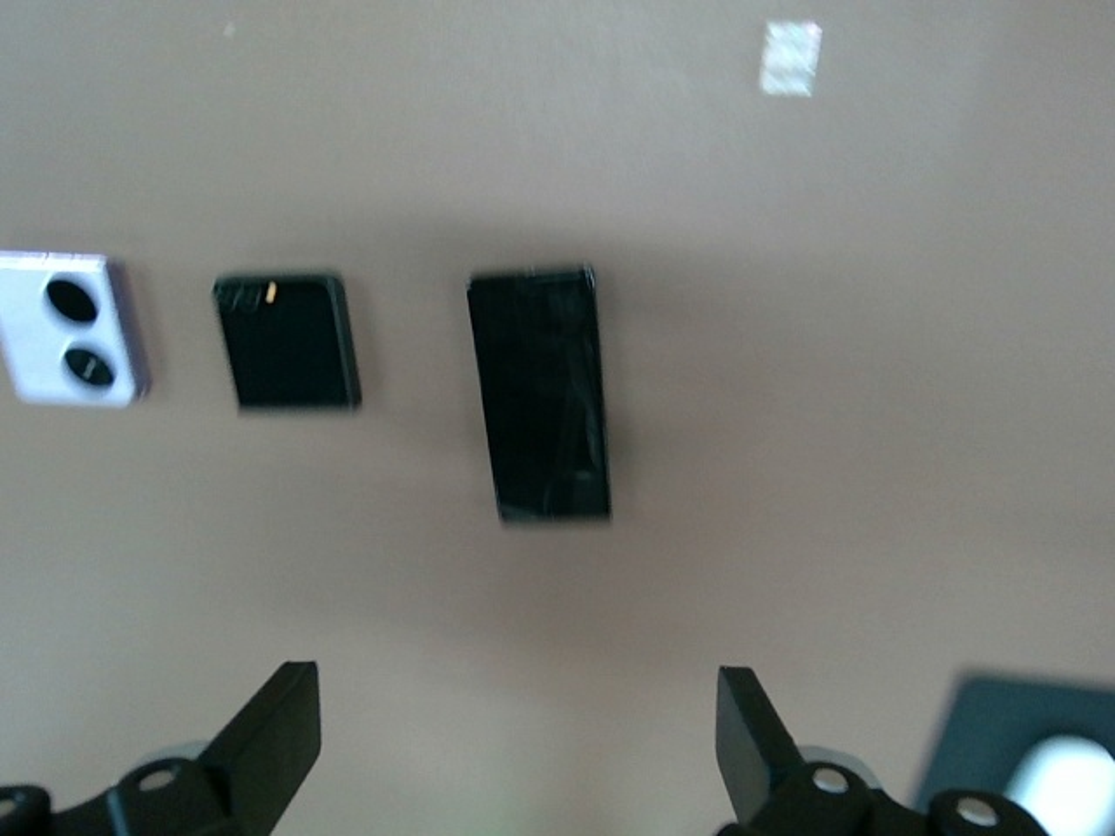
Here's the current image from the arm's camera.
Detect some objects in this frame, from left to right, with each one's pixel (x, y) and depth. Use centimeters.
- black smartphone: [288, 342]; 39.0 cm
- black smartphone: [535, 335]; 37.2 cm
- clear tape piece: [791, 54]; 32.3 cm

